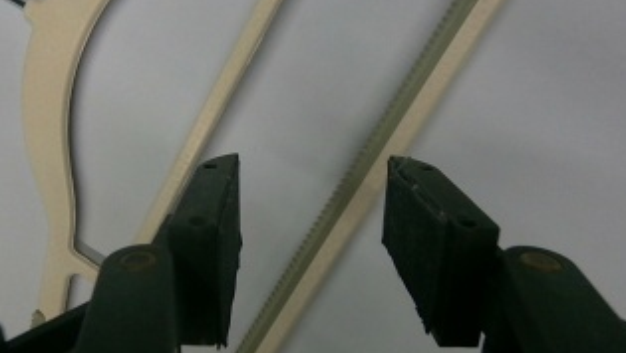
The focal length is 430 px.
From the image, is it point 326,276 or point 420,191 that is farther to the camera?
point 326,276

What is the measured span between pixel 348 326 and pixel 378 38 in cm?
10.2

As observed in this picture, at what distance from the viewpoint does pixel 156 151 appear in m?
0.149

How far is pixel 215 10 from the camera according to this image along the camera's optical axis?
0.137 metres

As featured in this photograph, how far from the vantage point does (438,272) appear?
0.078m

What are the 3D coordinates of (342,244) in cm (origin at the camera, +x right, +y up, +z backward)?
(1.0, -2.4, -15.4)

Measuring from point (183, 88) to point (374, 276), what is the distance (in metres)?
0.094

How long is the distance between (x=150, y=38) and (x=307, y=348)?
12.5 centimetres

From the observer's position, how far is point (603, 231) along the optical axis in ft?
0.494

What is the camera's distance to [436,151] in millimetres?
146

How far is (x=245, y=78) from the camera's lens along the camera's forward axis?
142 millimetres

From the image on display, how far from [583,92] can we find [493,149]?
0.103 ft

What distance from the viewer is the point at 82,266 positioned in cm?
15.9

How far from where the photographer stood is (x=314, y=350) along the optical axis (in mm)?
164

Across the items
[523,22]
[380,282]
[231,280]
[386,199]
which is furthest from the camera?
[380,282]

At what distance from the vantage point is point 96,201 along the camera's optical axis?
0.505 feet

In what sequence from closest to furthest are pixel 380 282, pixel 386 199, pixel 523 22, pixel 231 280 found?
1. pixel 231 280
2. pixel 386 199
3. pixel 523 22
4. pixel 380 282

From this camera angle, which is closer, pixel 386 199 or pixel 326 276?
pixel 386 199

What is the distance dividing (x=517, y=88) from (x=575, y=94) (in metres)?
0.018

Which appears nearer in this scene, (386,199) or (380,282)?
(386,199)

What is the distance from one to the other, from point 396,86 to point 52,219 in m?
0.133

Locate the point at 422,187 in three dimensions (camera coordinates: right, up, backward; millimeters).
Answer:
(22, -2, -90)

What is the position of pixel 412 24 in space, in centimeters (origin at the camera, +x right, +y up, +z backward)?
(3.1, 4.8, -13.7)
